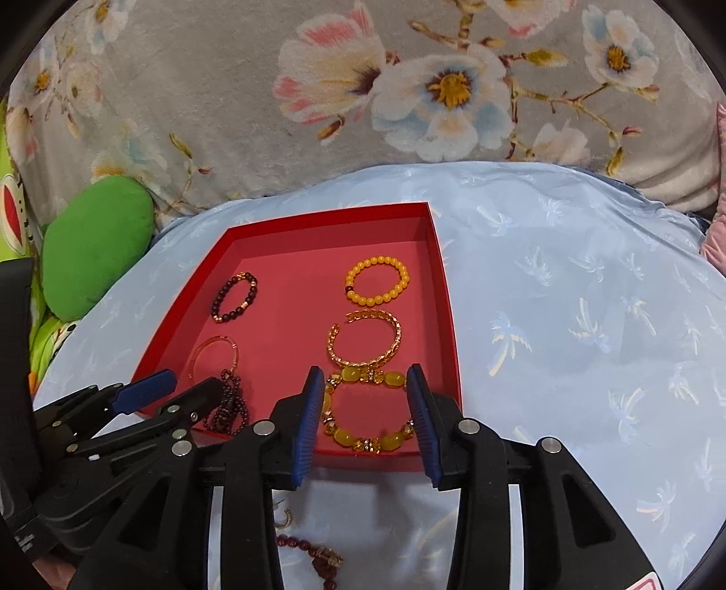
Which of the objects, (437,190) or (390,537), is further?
(437,190)

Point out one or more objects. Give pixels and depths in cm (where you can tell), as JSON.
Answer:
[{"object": "yellow bracelet", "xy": [368, 411]}, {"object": "dark beads", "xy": [229, 404], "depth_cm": 18.6}, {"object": "cuff", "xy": [365, 338], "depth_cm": 22.1}, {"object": "tray", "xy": [447, 318], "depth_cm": 16.7}, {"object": "orange bracelet", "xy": [377, 279]}]

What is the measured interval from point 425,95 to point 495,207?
201mm

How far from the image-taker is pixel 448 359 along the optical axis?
0.537ft

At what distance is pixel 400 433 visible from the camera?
161 mm

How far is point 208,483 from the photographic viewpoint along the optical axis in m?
0.06

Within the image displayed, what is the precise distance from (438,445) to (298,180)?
50.1cm

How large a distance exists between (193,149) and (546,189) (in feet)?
1.91

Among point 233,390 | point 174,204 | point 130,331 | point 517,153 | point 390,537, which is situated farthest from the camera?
point 174,204

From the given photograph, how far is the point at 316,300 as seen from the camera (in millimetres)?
262

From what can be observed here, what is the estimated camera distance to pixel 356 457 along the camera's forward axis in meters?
0.12

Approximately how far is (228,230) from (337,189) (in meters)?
0.16

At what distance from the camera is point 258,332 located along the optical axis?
24.5 centimetres

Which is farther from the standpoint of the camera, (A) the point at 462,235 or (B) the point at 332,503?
(A) the point at 462,235

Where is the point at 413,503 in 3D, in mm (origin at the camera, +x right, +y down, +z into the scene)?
(28, 114, 131)

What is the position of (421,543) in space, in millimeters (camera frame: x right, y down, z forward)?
(32, 133, 113)

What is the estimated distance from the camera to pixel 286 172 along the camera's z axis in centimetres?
45.4

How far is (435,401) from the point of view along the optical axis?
0.09m
